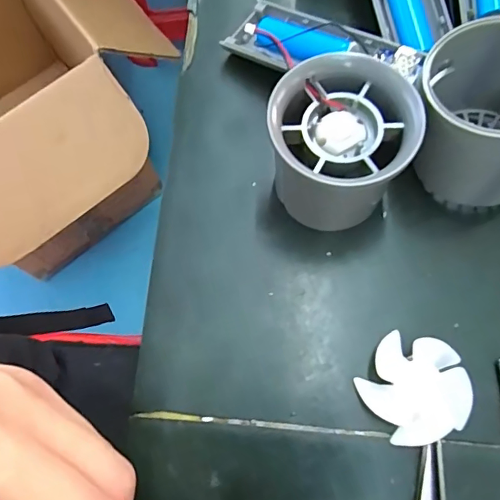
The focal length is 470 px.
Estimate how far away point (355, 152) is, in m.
0.171
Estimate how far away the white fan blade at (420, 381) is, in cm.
18.5
